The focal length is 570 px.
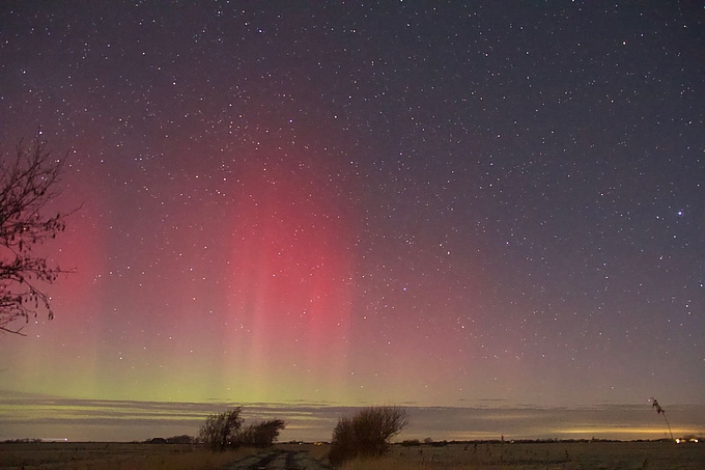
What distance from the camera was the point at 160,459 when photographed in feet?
102

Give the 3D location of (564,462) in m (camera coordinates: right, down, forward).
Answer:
(14.82, 15.88, 40.16)

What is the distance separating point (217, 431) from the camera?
203 feet

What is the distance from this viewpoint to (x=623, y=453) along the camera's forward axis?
52469 millimetres

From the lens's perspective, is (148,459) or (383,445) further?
(383,445)

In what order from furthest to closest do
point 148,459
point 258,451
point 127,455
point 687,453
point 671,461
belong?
point 258,451 > point 127,455 > point 687,453 > point 671,461 > point 148,459

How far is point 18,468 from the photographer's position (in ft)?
123

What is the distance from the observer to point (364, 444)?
3788 cm

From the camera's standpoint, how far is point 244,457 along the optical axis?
53875mm

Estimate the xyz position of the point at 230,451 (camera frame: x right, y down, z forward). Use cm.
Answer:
(-1211, 2154, 5709)

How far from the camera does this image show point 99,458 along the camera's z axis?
183 feet

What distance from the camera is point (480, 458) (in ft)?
155

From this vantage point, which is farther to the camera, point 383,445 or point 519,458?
point 519,458

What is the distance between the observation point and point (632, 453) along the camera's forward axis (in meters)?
52.1

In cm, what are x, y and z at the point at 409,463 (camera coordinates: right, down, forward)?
(293, 1181, 2973)

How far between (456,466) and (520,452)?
110 feet

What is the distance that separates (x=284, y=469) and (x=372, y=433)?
7093mm

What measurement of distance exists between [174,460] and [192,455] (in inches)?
356

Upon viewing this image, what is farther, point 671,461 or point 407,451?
point 407,451

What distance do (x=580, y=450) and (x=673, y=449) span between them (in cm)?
942

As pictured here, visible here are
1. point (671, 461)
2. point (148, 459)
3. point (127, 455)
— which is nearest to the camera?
point (148, 459)

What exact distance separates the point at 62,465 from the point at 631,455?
4398cm

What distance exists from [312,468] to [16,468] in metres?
19.5
